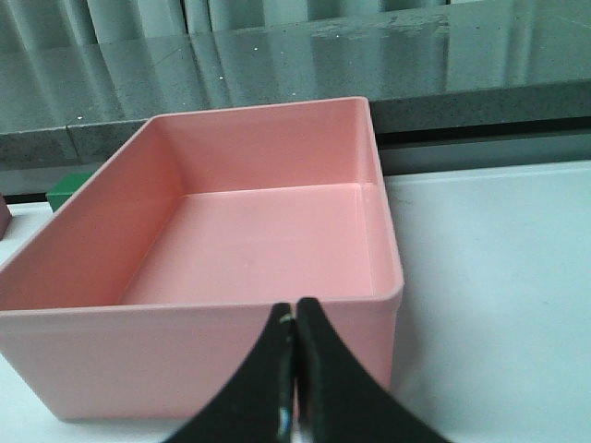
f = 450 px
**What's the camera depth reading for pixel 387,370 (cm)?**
25.2

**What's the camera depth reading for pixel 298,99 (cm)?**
52.6

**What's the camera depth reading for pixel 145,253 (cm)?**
45.0

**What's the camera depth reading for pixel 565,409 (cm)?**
26.7

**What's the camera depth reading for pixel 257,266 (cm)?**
41.5

